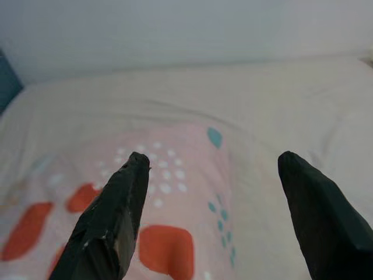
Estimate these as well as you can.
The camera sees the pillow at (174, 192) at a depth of 28.3 cm.
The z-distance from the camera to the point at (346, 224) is 6.4 cm.
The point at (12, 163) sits 53.9 cm from the camera.
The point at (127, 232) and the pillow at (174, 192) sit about 21.3 cm from each other.
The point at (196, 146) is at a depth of 37.1 cm.
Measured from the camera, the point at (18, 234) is 24.8 cm away.
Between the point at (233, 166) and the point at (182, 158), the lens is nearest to the point at (182, 158).
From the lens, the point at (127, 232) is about 7.2 cm away.
